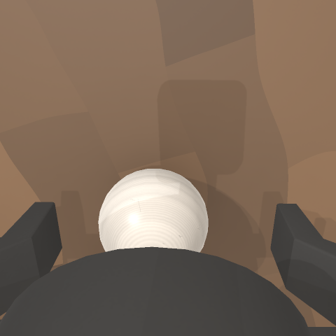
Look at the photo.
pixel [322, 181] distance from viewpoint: 15.1 cm
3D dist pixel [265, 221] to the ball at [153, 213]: 6.9 cm
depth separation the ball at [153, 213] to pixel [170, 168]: 3.4 cm
